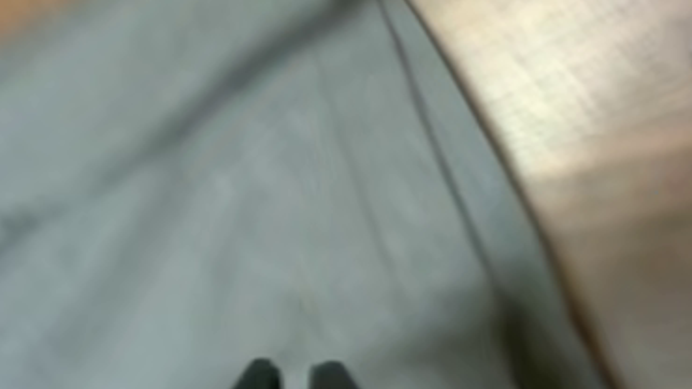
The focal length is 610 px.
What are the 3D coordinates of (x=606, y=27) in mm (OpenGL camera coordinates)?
(78, 50, -187)

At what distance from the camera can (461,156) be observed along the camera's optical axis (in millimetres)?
207

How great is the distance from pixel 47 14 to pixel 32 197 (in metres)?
0.088

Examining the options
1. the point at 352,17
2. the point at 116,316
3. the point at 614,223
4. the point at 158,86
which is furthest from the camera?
the point at 116,316

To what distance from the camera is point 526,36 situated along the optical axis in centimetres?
19.5

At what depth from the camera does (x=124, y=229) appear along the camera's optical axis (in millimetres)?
264

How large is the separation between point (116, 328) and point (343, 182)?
0.131 meters

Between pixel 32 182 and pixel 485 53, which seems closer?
pixel 485 53

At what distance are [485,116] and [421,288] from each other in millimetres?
63

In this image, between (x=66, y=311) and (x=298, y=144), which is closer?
(x=298, y=144)

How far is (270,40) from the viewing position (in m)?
0.227

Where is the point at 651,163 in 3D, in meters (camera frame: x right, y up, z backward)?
(0.090, 0.009, -0.187)

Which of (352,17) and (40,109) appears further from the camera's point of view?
(40,109)

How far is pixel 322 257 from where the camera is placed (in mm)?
230

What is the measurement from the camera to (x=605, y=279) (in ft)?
0.642

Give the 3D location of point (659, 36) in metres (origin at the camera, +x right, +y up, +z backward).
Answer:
(0.091, 0.046, -0.183)

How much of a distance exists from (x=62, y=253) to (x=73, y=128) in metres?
0.060

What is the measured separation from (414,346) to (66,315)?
0.170m

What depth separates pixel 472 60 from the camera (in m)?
0.202

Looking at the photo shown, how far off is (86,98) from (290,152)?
0.105m

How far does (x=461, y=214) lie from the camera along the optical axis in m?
0.210

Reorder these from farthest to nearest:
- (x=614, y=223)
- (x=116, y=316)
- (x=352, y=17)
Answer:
(x=116, y=316) → (x=352, y=17) → (x=614, y=223)

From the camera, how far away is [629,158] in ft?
0.621
